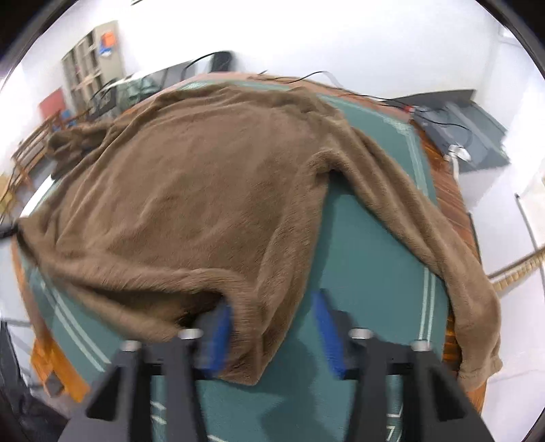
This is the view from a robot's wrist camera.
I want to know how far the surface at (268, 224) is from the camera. 190 mm
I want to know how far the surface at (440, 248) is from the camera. 185 mm
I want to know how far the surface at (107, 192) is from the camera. 215 mm
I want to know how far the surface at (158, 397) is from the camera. 109 mm
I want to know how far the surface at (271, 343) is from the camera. 140 mm
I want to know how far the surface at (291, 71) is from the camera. 1481 mm
